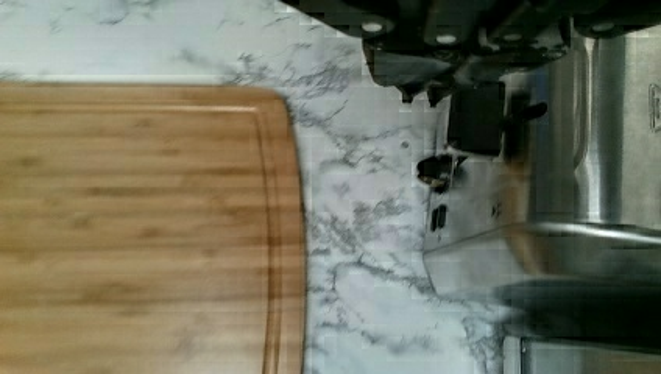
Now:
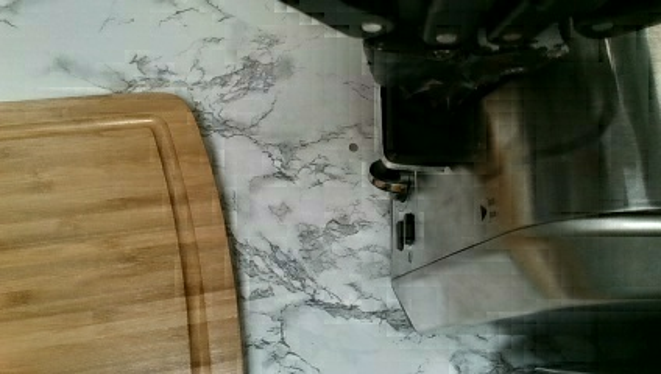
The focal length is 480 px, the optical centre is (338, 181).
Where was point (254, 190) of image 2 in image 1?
[323, 171]
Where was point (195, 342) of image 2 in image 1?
[272, 280]
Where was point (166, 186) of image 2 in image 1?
[260, 161]
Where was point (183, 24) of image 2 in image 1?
[281, 30]
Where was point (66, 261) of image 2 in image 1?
[185, 208]
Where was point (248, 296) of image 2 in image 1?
[311, 253]
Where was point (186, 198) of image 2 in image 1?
[274, 172]
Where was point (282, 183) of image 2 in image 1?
[346, 167]
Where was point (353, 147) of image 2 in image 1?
[404, 144]
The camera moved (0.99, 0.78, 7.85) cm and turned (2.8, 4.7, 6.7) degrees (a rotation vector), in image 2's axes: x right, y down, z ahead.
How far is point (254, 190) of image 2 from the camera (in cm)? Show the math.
Same point in image 1: (323, 171)
Lens distortion: small
Corrected for the turn = (323, 171) rotated by (-2.8, -4.7, -6.7) degrees = (284, 199)
Parallax in x = 284 - 254 = 30 px
Pixels from centre = 284 - 338 = -54 px
Depth = (focal length * move right - pixels from centre * move ahead) / parallax = (480 * 0.99 - (-54) * 7.85) / 30 = (475.2 - (-423.9)) / 30 = 899.1 / 30 = 30.0 cm
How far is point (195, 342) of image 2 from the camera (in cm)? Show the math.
Same point in image 1: (272, 280)
Lens distortion: small
Corrected for the turn = (272, 280) rotated by (-2.8, -4.7, -6.7) degrees = (244, 316)
Parallax in x = 244 - 195 = 49 px
Pixels from centre = 244 - 338 = -94 px
Depth = (focal length * move right - pixels from centre * move ahead) / parallax = (480 * 0.99 - (-94) * 7.85) / 49 = (475.2 - (-737.9)) / 49 = 1213.1 / 49 = 24.8 cm
